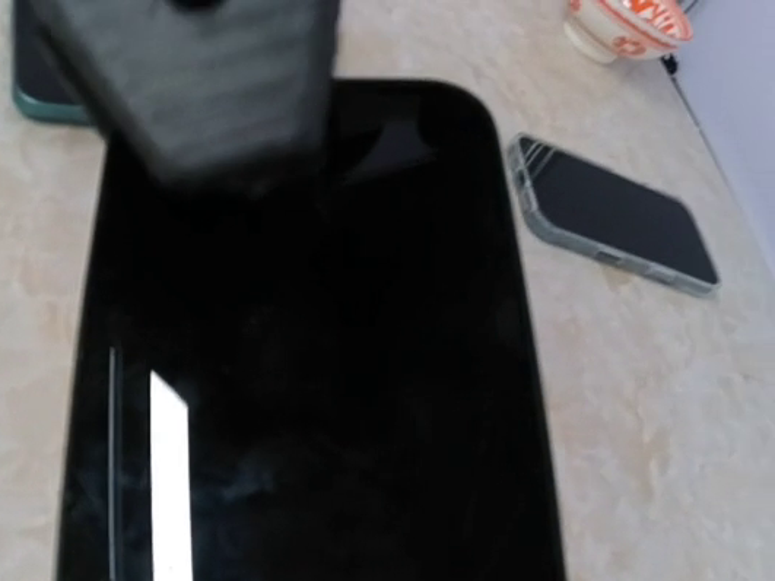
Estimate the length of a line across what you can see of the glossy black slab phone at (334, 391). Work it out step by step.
Physical size ≈ 6.7 cm
Edges: (75, 391), (539, 391)
Size in the image = 539 - 75 = 464 px
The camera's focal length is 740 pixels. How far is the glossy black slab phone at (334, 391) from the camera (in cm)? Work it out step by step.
Distance from the camera = focal length * physical size / size in the image = 740 * 6.7 / 464 = 10.7 cm
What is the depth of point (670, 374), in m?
0.369
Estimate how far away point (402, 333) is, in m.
0.109
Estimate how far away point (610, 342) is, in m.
0.359
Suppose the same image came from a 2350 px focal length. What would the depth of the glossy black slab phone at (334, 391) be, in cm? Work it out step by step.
Distance from the camera = focal length * physical size / size in the image = 2350 * 6.7 / 464 = 33.9 cm
